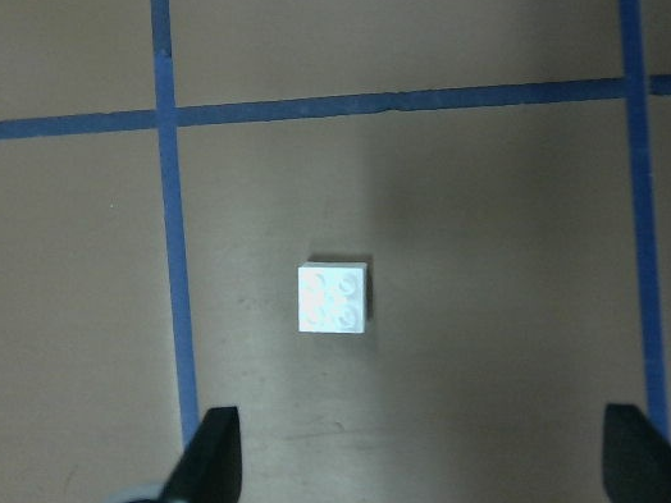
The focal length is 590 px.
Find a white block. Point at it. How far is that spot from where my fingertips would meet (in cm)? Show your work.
Where the fingertips would meet: pixel (424, 412), depth ≈ 16.0 cm
White block: pixel (331, 287), depth ≈ 28.9 cm
Ahead = object depth − fingertip depth = 28.9 − 16.0 = 12.9 cm
Right of the fingertips ≈ -3.6 cm
Down from the fingertips ≈ -1.5 cm
Straight-line distance = √(ahead² + right² + down²) = √(12.9² + (-3.6)² + (-1.5)²) = 13.5 cm
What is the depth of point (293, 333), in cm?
31.4
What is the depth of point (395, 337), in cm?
31.0
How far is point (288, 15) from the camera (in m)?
0.311
